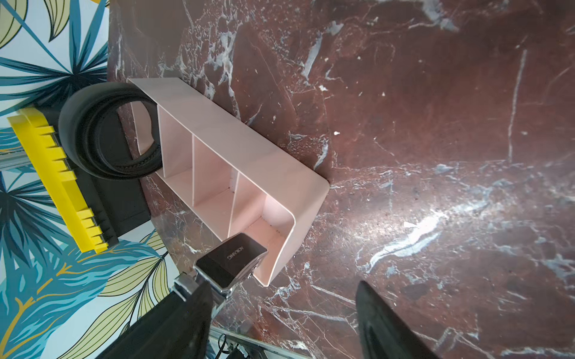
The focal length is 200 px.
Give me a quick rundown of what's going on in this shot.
A pale pink organizer with open compartments sits on a reddish-brown marbled surface, with a black coiled band at one end and a small dark object with light lettering at the other. Along the left there's a leaf-patterned covering with a yellow and black item on it. Blurry dark gripper fingers show at the bottom edge.
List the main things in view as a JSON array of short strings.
["pink compartment organizer", "black coiled band", "small dark object with light lettering", "yellow and black item", "leaf-patterned covering", "reddish-brown marbled surface", "dark gripper fingers"]
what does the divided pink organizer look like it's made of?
Probably plastic
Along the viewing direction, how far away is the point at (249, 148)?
Roughly 0.220 metres.
